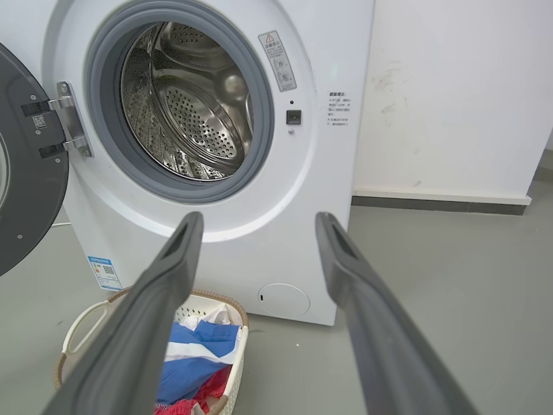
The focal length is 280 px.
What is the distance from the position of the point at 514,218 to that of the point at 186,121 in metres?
1.159

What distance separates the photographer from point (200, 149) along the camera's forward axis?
0.889 m

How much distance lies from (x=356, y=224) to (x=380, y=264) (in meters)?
0.210

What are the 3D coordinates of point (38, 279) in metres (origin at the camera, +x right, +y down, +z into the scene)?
(-0.731, 0.221, 0.812)

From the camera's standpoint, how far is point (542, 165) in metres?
1.251

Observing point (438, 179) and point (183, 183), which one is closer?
point (183, 183)

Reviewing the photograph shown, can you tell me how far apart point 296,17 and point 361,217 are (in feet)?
2.696

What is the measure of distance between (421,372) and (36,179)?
0.610 metres

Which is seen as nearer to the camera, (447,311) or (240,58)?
(240,58)

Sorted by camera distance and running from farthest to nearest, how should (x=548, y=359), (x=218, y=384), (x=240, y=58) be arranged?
1. (x=548, y=359)
2. (x=218, y=384)
3. (x=240, y=58)

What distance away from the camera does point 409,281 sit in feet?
2.616

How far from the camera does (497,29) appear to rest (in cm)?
79.5

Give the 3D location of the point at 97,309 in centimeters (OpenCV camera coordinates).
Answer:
(-34.7, 19.8, 52.5)

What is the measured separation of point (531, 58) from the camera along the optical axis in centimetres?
81.3

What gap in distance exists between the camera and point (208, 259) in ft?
1.970

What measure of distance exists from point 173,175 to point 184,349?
330mm

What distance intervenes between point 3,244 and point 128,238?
217 mm

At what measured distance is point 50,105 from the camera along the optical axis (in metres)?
0.457

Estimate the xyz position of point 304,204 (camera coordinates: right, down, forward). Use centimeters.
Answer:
(4.6, -0.6, 49.2)

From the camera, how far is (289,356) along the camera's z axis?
2.015 ft

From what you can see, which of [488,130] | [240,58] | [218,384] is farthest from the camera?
[488,130]

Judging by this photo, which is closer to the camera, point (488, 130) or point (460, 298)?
point (460, 298)

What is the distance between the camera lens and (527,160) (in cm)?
95.9
